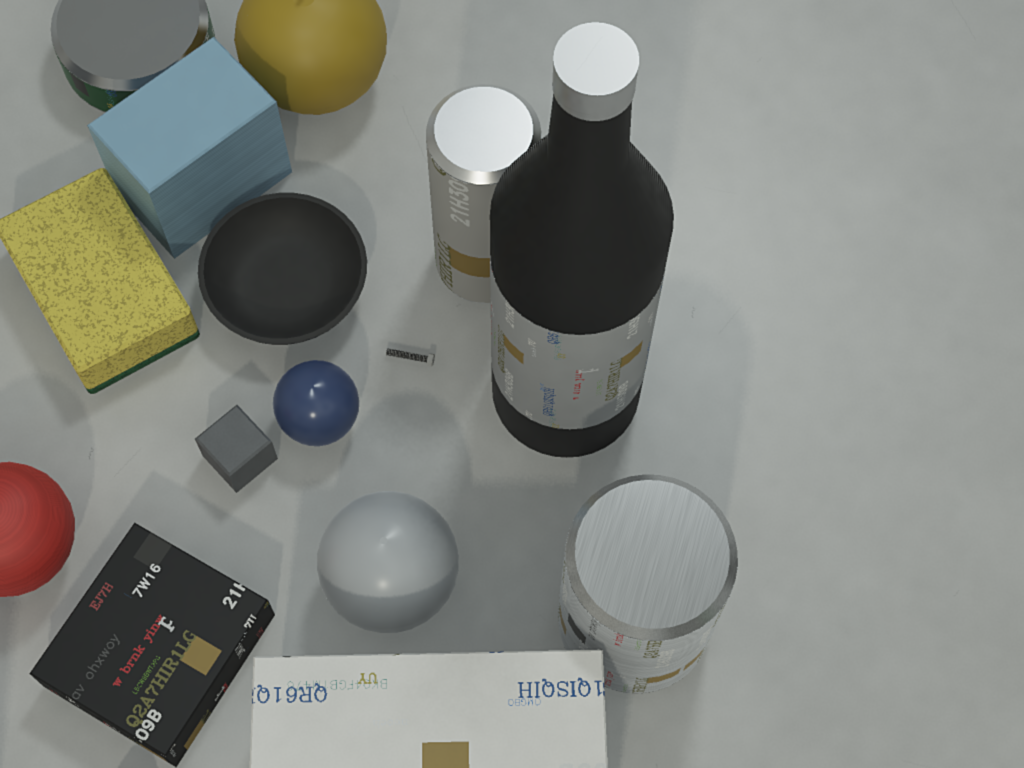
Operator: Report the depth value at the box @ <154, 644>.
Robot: Around 0.794 m
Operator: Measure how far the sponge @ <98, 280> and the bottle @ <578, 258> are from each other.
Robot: Around 0.300 m
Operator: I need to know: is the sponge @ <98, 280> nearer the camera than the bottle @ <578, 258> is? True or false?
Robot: False
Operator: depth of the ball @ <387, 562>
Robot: Around 0.772 m
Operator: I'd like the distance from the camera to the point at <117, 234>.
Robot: Around 0.872 m
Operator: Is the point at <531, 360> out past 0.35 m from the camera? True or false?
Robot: True
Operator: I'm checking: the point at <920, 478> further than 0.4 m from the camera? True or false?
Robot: True
